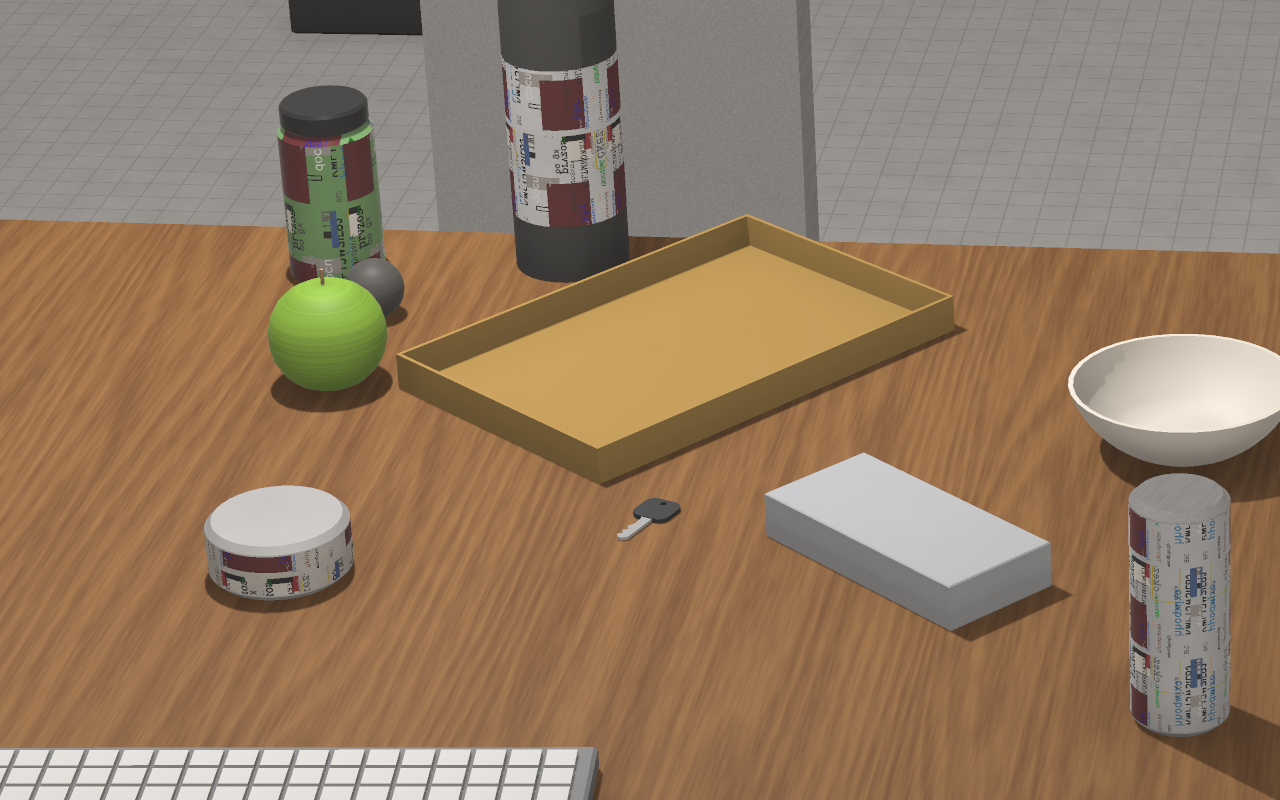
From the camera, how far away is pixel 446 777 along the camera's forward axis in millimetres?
2295

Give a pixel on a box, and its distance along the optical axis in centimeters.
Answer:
(908, 541), 248.0 centimeters

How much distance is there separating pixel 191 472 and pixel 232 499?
121 mm

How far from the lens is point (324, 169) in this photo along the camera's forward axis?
112.76 inches

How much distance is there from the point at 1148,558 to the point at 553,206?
0.710 m

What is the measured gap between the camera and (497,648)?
245.3 centimetres

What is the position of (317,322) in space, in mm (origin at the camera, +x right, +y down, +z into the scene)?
(-201, -48, 2728)

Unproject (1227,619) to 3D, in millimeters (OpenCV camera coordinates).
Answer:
(309, 116, 2305)

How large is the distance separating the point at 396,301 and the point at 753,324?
0.770 feet

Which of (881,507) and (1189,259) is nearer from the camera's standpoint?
(881,507)

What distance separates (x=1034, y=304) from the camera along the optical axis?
2.828 meters

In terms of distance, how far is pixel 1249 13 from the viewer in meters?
5.377

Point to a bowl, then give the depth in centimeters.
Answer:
[1179, 397], 267.1 centimeters

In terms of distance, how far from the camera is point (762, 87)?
3.886m

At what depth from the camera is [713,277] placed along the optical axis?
113.68 inches

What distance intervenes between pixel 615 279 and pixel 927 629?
497 millimetres

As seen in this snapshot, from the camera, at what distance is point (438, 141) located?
13.029 ft

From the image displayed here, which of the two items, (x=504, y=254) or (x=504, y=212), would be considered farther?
(x=504, y=212)

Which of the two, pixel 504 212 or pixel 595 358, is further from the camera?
pixel 504 212
